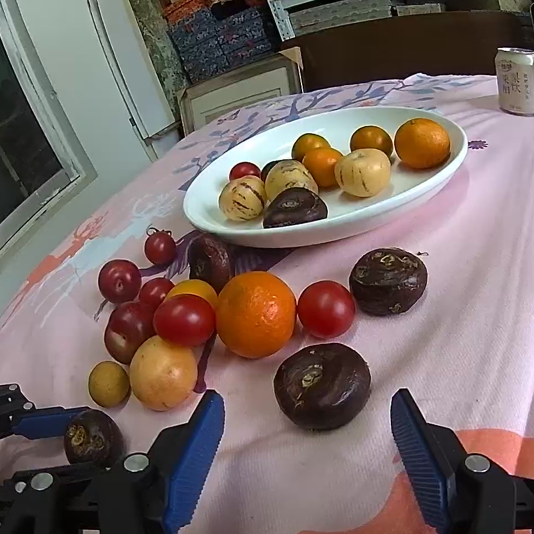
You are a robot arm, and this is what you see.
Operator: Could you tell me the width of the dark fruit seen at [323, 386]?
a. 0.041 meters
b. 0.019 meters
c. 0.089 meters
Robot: a.
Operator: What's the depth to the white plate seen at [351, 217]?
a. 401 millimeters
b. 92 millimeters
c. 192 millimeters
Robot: c.
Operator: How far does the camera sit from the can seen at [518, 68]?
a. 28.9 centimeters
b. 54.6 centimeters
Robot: a.
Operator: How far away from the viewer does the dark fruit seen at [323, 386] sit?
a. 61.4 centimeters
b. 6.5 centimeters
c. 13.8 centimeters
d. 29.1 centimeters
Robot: c.
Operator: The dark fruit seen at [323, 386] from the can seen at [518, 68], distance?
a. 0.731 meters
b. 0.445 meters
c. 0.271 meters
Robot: b.
